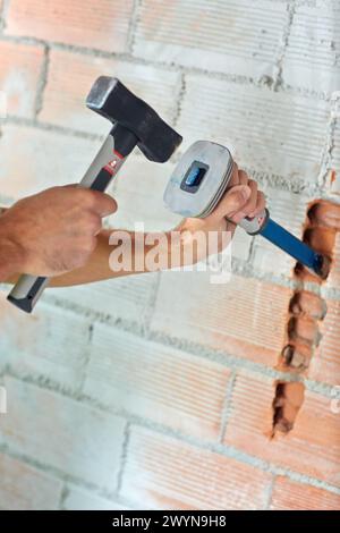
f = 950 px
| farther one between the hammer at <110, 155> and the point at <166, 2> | the point at <166, 2> |
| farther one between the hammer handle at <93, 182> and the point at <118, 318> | the point at <118, 318> |
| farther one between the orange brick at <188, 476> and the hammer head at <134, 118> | the orange brick |
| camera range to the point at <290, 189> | 1.2m |
